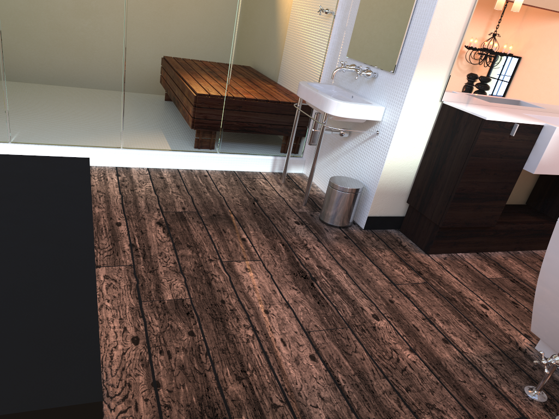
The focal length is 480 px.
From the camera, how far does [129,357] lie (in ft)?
5.72

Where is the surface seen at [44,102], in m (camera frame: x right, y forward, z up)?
(-1.48, 3.04, 0.80)

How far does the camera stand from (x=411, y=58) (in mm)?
2653

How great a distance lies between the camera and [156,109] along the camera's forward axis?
3.30m

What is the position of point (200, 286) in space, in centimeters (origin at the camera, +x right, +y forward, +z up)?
(-36, 221, -26)

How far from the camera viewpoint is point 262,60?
3371mm

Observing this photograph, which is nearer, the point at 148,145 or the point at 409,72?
the point at 409,72

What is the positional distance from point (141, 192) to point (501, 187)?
2163 millimetres

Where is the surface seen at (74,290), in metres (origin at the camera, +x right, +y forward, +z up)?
(-0.32, 0.74, -0.09)

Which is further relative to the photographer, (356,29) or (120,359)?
(356,29)

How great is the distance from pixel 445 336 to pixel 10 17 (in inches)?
114

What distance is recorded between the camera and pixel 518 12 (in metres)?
2.55

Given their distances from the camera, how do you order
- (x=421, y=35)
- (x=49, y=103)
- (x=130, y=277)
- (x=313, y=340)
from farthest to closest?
(x=49, y=103) → (x=421, y=35) → (x=130, y=277) → (x=313, y=340)

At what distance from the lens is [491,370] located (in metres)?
2.02

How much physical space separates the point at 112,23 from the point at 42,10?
1.27 feet

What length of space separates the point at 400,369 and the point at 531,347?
72cm

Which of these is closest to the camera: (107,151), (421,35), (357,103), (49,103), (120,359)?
(120,359)

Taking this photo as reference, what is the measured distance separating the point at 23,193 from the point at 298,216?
2.20 metres

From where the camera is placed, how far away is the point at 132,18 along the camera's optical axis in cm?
298

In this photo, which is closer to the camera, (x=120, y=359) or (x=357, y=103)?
(x=120, y=359)

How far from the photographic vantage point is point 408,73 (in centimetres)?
267

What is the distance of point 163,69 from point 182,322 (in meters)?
1.91

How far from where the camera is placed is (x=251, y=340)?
6.35 ft
